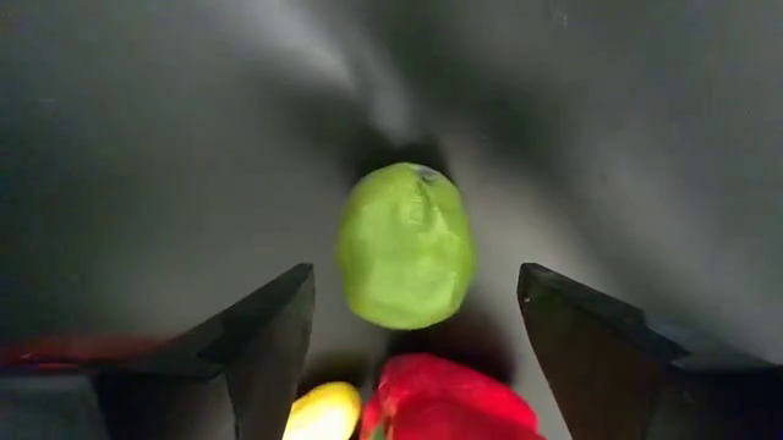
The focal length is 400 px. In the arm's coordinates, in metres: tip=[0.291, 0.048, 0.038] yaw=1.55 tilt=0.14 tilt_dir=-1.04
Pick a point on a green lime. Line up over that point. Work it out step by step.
Green lime: at (406, 246)
Where the gripper would land: (427, 283)
Error right in the picture ≈ -0.006 m
Error up in the picture ≈ 0.011 m
Picture right, in the arm's axes = (cos(yaw), sin(yaw)) = (cos(1.55), sin(1.55)) = (0.021, 1.000)
Picture up, in the arm's axes = (-sin(yaw), cos(yaw)) = (-1.000, 0.021)
Move = error right * picture right + error up * picture up = -0.006 * (0.021, 1.000) + 0.011 * (-1.000, 0.021) = (-0.011, -0.006) m
Goal = tip + move = (0.291, 0.048) + (-0.011, -0.006) = (0.280, 0.042) m
Distance to move = sqrt((-0.011)^2 + (-0.006)^2) = 0.013 m
Lined up already (within 0.02 m)? 0.013 < 0.02, so yes
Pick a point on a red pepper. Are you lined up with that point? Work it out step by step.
Red pepper: at (453, 397)
Where the gripper would land: (427, 283)
Error right in the picture ≈ 0.012 m
Error up in the picture ≈ -0.060 m
Picture right, in the arm's axes = (cos(yaw), sin(yaw)) = (cos(1.55), sin(1.55)) = (0.021, 1.000)
Picture up, in the arm's axes = (-sin(yaw), cos(yaw)) = (-1.000, 0.021)
Move = error right * picture right + error up * picture up = 0.012 * (0.021, 1.000) + (-0.060) * (-1.000, 0.021) = (0.060, 0.011) m
Goal = tip + move = (0.291, 0.048) + (0.060, 0.011) = (0.351, 0.059) m
Distance to move = sqrt(0.060^2 + 0.011^2) = 0.061 m
Lined up (within 0.02 m)? 0.061 >= 0.02, so no
